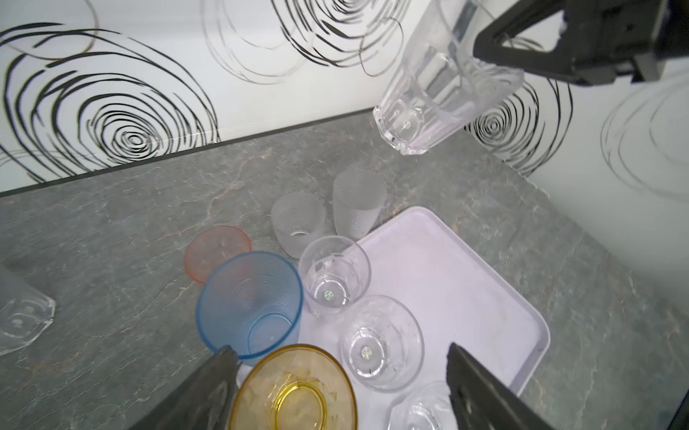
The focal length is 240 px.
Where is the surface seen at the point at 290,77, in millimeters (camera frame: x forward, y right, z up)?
(526, -115, 287)

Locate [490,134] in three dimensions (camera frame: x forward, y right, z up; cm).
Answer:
(65.1, 40.0, 21.1)

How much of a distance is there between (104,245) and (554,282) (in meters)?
0.716

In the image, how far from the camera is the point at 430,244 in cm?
41.7

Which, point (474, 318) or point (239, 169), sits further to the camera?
point (239, 169)

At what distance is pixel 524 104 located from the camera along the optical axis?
561mm

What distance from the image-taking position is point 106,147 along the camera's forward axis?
1.470ft

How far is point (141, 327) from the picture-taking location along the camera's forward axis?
303 millimetres

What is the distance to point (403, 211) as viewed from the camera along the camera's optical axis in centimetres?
45.9

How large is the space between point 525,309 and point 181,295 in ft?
1.647

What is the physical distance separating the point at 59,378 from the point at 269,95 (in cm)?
51.8

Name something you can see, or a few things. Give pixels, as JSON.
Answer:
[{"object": "amber glass", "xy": [294, 391]}]

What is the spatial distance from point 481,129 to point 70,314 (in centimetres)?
88.5

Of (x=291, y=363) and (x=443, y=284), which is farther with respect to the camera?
(x=443, y=284)

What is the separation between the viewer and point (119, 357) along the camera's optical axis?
283mm

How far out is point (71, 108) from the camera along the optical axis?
393mm

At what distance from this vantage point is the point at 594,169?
1.610 feet

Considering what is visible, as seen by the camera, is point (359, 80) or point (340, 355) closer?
point (340, 355)
